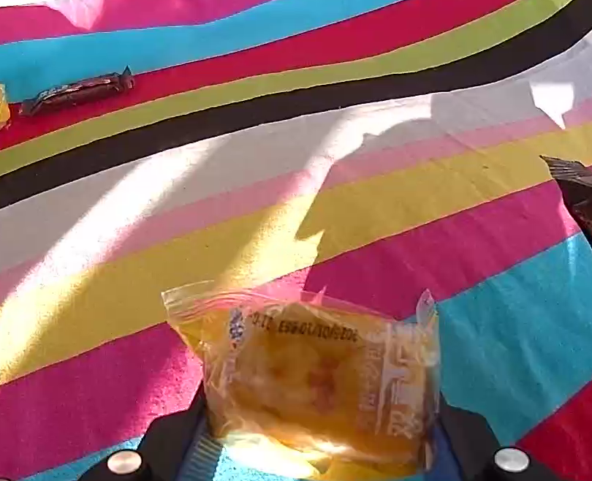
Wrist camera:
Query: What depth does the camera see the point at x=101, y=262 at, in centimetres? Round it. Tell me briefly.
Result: It's roughly 19 centimeters from the lens.
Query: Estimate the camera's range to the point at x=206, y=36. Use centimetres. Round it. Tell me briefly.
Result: Roughly 41 centimeters from the viewpoint.
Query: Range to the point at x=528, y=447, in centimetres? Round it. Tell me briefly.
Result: About 13 centimeters from the camera.
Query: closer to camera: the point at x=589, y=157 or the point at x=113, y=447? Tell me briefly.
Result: Pretty sure it's the point at x=113, y=447.
